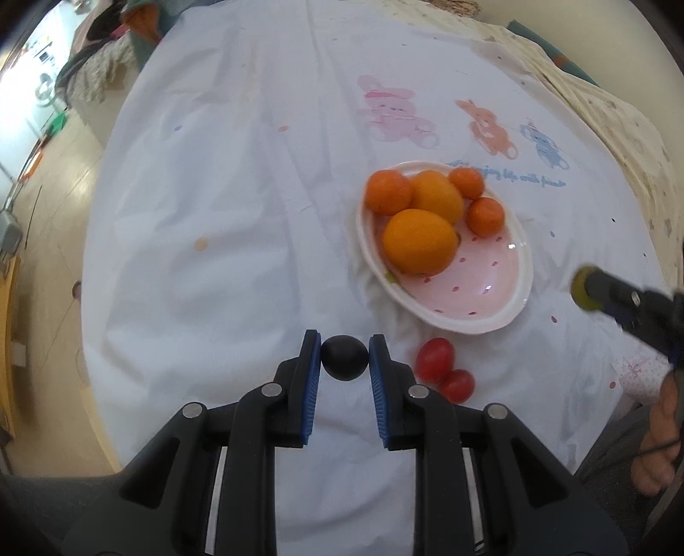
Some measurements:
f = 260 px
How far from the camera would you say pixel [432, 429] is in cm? 6.1 centimeters
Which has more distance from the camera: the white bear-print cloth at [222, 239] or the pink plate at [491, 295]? The pink plate
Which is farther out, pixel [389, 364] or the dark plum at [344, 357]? The dark plum at [344, 357]
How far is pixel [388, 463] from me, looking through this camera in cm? 16.2 centimeters
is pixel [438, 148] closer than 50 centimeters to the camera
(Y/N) Y
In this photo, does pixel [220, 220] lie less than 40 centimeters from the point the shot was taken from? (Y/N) Y
